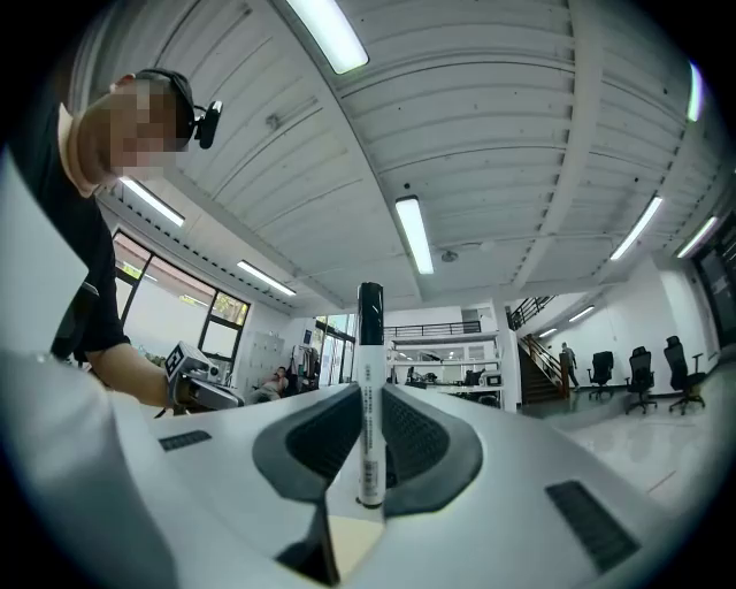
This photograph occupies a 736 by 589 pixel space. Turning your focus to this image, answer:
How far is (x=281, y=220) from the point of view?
76.85 inches

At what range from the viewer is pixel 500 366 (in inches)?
94.19

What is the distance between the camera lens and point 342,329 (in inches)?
246.69

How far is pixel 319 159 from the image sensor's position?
4.210 ft

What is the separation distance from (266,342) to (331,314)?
5.657 feet

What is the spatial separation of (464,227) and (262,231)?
2.65 m

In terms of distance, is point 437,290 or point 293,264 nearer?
point 293,264

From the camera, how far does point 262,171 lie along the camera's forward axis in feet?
4.42

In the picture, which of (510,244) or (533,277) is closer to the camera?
(510,244)

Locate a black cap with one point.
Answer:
(370, 313)

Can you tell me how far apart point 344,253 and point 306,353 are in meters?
3.63

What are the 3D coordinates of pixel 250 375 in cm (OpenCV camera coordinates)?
(-261.7, 168.9, 314.1)

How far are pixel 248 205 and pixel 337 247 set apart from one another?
1.29m

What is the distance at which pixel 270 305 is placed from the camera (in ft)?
14.08

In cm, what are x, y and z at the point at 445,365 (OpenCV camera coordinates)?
(115.4, 104.9, 248.1)

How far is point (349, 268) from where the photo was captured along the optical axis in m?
2.89

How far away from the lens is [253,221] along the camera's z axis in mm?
1943

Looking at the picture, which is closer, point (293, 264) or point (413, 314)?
point (293, 264)
